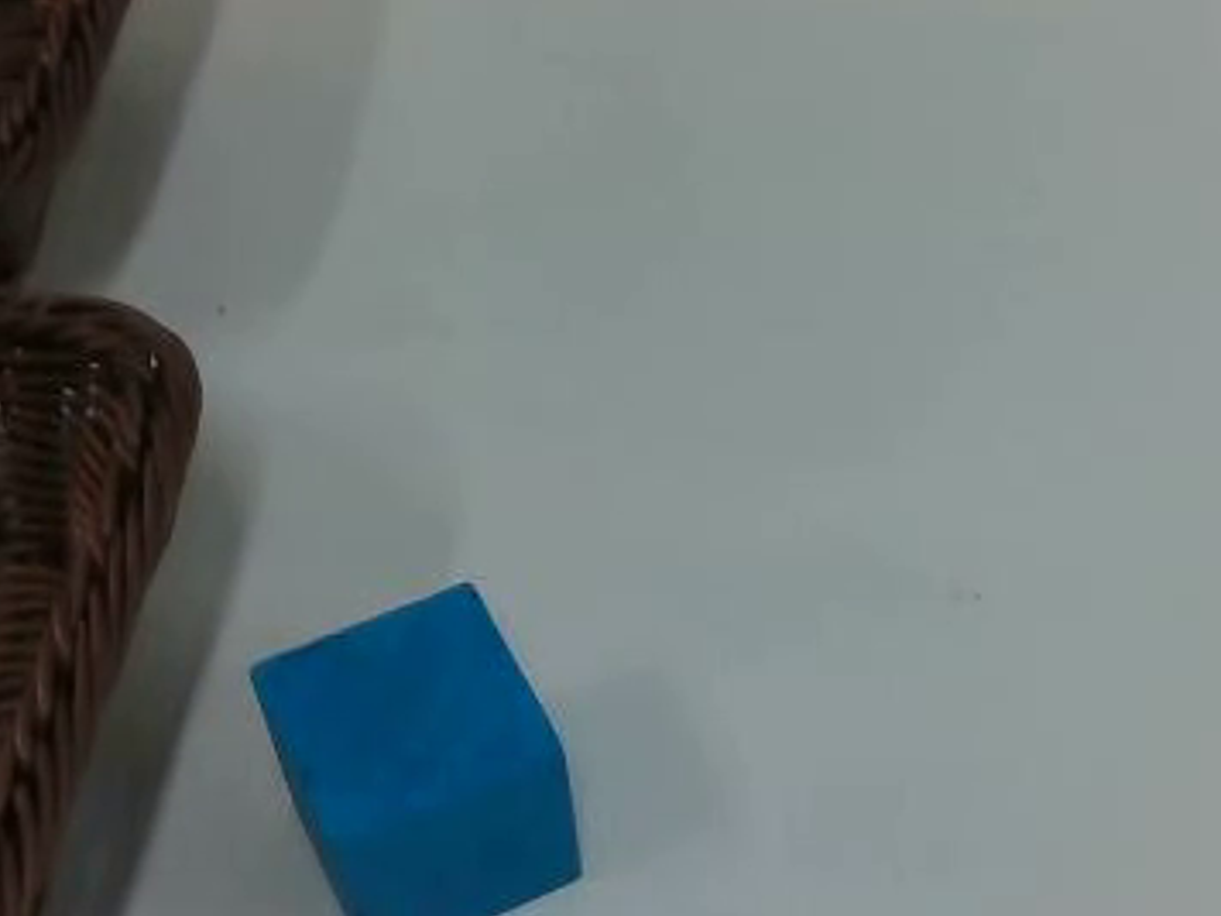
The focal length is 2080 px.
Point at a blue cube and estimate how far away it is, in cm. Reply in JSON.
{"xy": [413, 770], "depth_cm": 40.7}
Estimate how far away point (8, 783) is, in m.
0.389
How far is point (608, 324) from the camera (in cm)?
55.7
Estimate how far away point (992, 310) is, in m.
0.559
